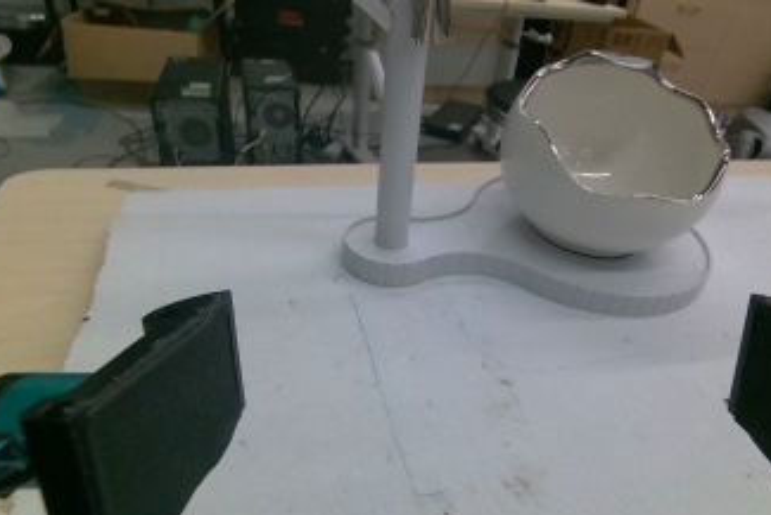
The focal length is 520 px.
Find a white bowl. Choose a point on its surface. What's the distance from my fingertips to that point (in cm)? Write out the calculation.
Where the fingertips would meet: pixel (478, 318), depth ≈ 11.4 cm
White bowl: pixel (613, 148), depth ≈ 37.0 cm
Forward = object depth - fingertip depth = 37.0 - 11.4 = 25.6 cm
Right of the fingertips ≈ 11.9 cm
Down from the fingertips ≈ -10.6 cm
Straight-line distance = √(forward² + right² + down²) = √(25.6² + 11.9² + (-10.6)²) = 30.2 cm
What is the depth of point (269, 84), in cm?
152.9
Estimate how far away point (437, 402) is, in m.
0.238
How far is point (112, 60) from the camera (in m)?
2.022
